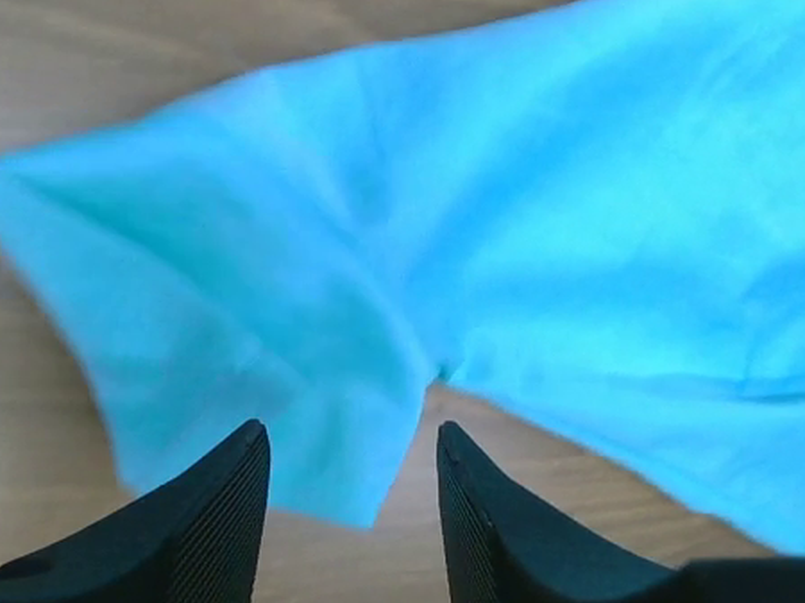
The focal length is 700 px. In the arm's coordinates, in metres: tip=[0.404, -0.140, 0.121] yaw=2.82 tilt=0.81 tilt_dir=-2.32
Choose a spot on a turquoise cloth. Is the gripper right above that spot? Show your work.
Turquoise cloth: at (637, 215)
Spot straight below the gripper: (261, 375)
Offset right in the image ≈ 0.145 m
Offset up in the image ≈ 0.050 m
Image right, in the arm's axes = (cos(yaw), sin(yaw)) = (cos(2.82), sin(2.82)) = (-0.949, 0.316)
Image up, in the arm's axes = (-sin(yaw), cos(yaw)) = (-0.316, -0.949)
Move = offset right × image right + offset up × image up = 0.145 × (-0.949, 0.316) + 0.050 × (-0.316, -0.949) = (-0.153, -0.002) m
Goal = tip + move = (0.404, -0.140) + (-0.153, -0.002) = (0.251, -0.142) m
Distance to move = √((-0.153)² + (-0.002)²) = 0.153 m
Lined up (within 0.02 m)? 0.153 ≥ 0.02, so no
